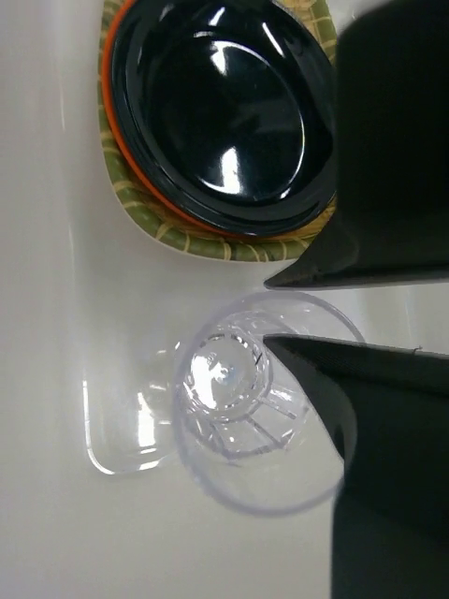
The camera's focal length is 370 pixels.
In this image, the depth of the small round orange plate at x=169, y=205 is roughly nineteen centimetres.
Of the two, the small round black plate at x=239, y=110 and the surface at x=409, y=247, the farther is the small round black plate at x=239, y=110.
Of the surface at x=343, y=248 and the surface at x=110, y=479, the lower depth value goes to the surface at x=343, y=248.
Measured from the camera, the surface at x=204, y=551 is twenty-one centimetres away.
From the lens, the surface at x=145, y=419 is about twenty-one centimetres away.
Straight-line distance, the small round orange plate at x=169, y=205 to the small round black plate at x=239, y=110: eight centimetres.
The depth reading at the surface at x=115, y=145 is eighteen centimetres.
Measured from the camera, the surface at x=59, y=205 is twenty centimetres away.
